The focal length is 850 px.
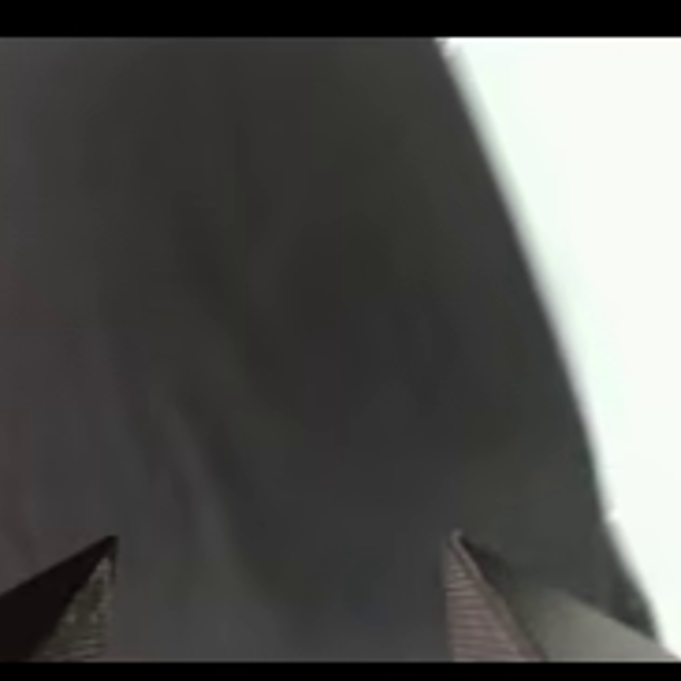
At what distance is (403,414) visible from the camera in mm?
242

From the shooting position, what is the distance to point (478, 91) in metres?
0.213

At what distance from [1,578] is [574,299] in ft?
0.875

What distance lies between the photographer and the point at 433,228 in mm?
226

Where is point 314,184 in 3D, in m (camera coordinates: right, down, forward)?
(-0.007, -0.044, 0.243)

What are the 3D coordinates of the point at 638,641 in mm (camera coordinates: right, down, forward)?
(48, 49, 140)

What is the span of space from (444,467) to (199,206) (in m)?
0.110

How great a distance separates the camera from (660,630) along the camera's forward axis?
0.214 meters

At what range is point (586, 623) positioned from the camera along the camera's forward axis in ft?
0.480

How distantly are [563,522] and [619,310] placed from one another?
0.057m

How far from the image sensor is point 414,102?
0.728ft

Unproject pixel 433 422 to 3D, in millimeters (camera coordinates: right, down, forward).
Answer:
(26, 23, 237)

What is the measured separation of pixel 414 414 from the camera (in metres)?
0.240

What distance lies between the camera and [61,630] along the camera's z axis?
0.489ft

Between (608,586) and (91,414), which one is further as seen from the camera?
(91,414)

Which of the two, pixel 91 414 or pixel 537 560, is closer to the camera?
pixel 537 560

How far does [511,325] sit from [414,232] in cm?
3.5

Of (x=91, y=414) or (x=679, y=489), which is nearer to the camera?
(x=679, y=489)

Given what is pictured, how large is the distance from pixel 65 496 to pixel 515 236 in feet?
0.702

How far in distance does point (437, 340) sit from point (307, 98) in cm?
7.5

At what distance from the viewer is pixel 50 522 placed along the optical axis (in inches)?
13.34
